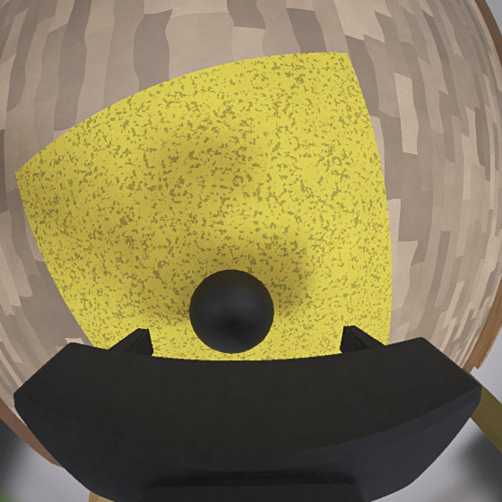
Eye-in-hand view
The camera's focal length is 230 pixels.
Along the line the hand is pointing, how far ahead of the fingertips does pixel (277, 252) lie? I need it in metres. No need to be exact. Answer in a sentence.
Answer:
Along where the gripper points, the separation between its tips and pixel (277, 252) is 0.07m.
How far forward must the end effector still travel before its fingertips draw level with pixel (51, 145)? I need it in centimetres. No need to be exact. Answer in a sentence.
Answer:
The forward offset of pixel (51, 145) from the gripper's fingertips along the gripper's axis is 3cm.
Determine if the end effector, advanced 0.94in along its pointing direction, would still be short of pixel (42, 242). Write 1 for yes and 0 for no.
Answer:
1
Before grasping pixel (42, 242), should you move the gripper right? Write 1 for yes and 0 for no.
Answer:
0
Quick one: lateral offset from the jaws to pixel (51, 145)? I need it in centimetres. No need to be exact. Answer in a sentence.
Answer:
I need to move sideways to line up with pixel (51, 145), and the move is 15cm left.
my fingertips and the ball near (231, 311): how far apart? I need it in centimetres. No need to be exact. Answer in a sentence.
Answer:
Measured at the fingertips, my distance to the ball near (231, 311) is 2cm.
